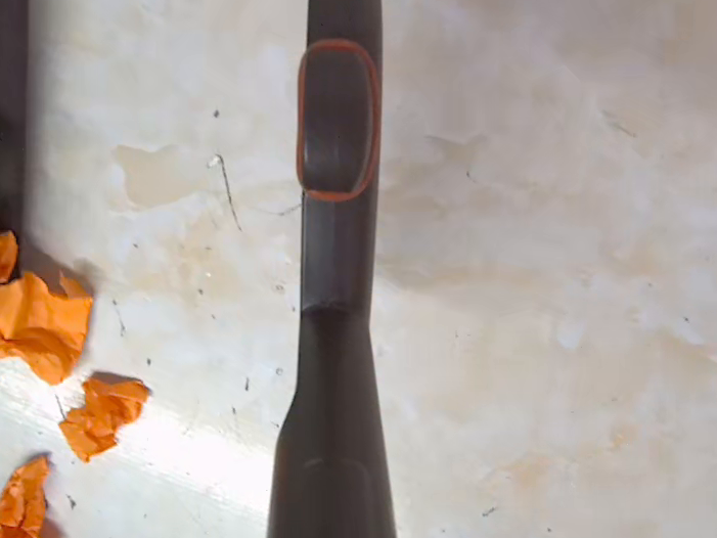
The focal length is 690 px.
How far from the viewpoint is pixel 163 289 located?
336 millimetres

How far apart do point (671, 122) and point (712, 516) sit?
7.24 inches

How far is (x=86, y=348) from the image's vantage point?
338 mm

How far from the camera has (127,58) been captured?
327 millimetres

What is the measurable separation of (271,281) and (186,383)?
0.211 ft

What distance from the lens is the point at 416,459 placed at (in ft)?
1.13

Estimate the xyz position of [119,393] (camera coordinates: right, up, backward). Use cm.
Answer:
(-11.8, -5.7, -33.3)

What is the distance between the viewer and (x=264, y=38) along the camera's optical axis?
1.070 ft

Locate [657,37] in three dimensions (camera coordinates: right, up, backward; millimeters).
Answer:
(138, 101, -327)

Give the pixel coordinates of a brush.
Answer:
[340, 300]

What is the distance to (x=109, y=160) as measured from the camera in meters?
0.33

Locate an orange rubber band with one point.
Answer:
(334, 54)

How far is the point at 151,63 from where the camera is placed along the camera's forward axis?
327 millimetres

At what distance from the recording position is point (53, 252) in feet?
1.10

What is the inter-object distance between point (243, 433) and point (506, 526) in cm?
14.0

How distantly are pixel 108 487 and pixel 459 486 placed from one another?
178mm
